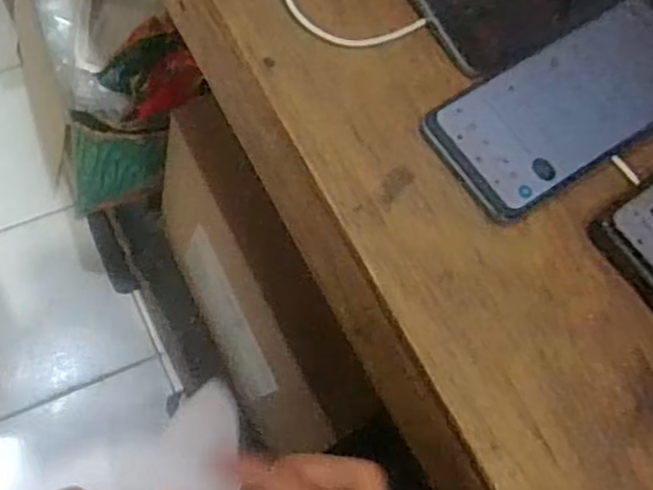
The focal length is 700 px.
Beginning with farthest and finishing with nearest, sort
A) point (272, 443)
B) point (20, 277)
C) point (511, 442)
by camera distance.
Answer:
point (20, 277) → point (272, 443) → point (511, 442)

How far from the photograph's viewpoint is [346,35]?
0.430 metres

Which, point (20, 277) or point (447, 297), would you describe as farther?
point (20, 277)

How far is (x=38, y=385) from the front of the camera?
105.7 centimetres

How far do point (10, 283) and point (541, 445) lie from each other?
945 mm

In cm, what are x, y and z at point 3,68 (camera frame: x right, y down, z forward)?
(-60.0, -33.0, 122.2)

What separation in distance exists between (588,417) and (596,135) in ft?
0.512

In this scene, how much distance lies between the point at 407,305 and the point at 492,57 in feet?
0.521

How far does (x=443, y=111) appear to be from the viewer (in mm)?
418

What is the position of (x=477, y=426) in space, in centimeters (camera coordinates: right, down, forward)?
(6.9, 8.8, 36.0)

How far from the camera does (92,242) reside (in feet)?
3.617

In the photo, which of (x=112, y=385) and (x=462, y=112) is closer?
(x=462, y=112)

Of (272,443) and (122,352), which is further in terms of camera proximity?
(122,352)

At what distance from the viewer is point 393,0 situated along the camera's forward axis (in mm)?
444

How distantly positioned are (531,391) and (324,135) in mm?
168

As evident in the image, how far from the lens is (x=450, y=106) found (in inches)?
16.52

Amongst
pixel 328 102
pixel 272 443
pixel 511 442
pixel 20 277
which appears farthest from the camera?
pixel 20 277

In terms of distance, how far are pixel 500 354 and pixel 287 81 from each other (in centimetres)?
18.6

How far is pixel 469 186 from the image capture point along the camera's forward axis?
0.405 metres

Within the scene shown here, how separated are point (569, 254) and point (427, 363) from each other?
10.0 cm

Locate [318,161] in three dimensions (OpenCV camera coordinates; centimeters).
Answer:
(-0.7, -4.5, 39.2)

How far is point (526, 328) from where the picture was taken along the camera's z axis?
38.5cm

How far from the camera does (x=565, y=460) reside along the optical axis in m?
0.366
